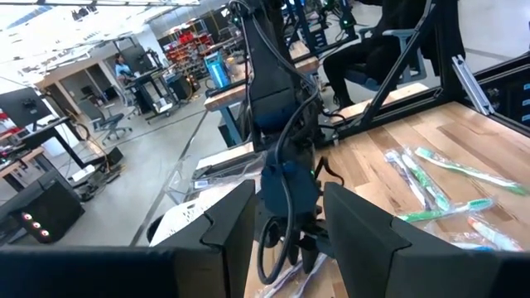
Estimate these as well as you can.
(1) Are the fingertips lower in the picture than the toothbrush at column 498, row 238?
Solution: no
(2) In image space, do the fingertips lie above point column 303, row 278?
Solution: yes
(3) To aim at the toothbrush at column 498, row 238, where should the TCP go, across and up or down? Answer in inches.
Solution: right by 11.9 / down by 7.1
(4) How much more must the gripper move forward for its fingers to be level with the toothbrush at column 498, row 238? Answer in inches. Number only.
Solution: 8.0
